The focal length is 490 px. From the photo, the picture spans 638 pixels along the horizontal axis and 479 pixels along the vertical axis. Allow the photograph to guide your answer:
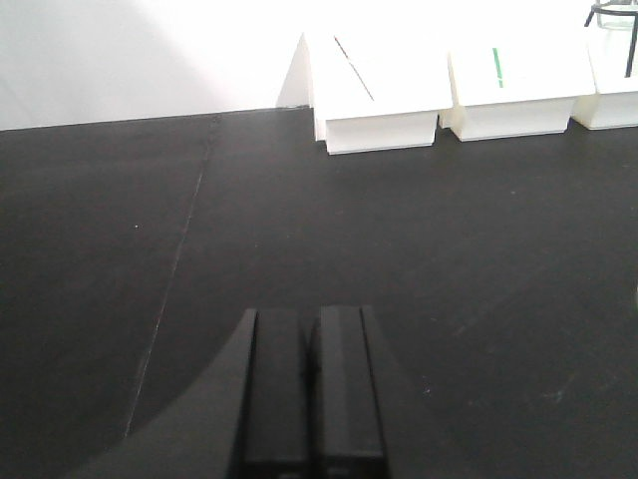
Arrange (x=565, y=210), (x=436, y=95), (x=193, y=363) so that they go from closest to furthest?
(x=193, y=363), (x=565, y=210), (x=436, y=95)

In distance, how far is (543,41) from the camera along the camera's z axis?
1.880ft

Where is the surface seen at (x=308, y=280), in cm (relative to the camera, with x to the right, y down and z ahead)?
(0.1, 5.1, 39.3)

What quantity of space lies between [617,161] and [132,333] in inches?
20.08

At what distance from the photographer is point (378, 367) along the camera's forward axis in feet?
0.30

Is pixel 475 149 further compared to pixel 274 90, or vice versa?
pixel 274 90

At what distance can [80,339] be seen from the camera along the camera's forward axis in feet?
1.17

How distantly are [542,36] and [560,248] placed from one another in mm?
298

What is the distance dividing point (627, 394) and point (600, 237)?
0.554ft

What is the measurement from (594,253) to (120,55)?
657 mm

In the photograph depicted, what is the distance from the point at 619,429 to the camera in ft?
0.88

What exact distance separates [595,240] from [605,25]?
0.34 meters

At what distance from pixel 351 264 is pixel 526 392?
16.2cm

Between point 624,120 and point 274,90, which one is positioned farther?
point 274,90

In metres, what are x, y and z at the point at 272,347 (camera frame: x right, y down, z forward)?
(-0.007, 0.026, 0.099)

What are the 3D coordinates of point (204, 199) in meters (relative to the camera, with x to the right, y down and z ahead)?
(-0.109, -0.019, 0.523)

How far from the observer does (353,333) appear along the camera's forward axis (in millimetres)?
101

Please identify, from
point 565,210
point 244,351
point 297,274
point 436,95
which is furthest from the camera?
point 436,95

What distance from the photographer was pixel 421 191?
504 mm

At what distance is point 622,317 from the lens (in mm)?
336

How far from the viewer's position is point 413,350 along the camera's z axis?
1.064ft

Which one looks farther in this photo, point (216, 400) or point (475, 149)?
point (475, 149)

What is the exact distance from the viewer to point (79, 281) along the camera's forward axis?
0.41 metres
